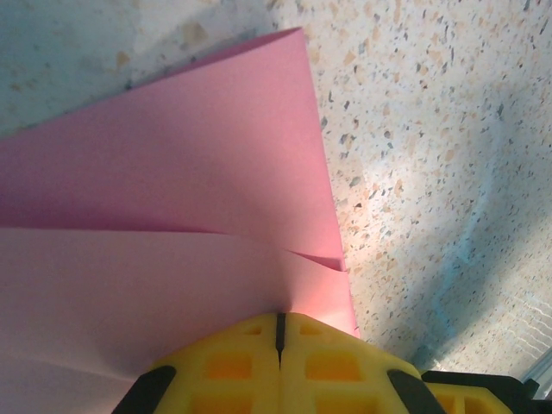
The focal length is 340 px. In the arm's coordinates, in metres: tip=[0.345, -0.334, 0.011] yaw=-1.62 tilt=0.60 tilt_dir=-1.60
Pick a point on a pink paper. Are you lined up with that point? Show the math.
Pink paper: pixel (97, 304)
Spot straight below the gripper: (275, 324)
Error right in the image ≈ -0.040 m
Error up in the image ≈ 0.027 m
Image right, in the arm's axes = (cos(yaw), sin(yaw)) = (cos(-1.62), sin(-1.62)) = (-0.049, -0.999)
Image up, in the arm's axes = (-sin(yaw), cos(yaw)) = (0.999, -0.049)
Move = error right · image right + error up · image up = -0.040 · (-0.049, -0.999) + 0.027 · (0.999, -0.049) = (0.029, 0.039) m
Goal = tip + move = (0.345, -0.334) + (0.029, 0.039) = (0.374, -0.295) m
Distance to move = √(0.029² + 0.039²) = 0.049 m
Lined up (within 0.02 m)? 0.049 ≥ 0.02, so no
